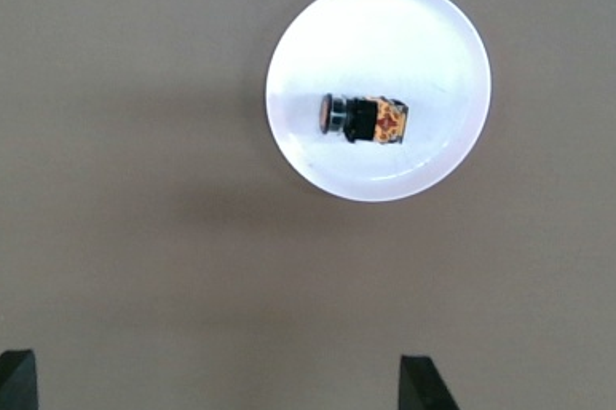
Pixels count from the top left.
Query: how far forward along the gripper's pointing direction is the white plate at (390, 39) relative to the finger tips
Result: Approximately 35.6 centimetres.
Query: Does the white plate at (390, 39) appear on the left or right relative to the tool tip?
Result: Looks like right.
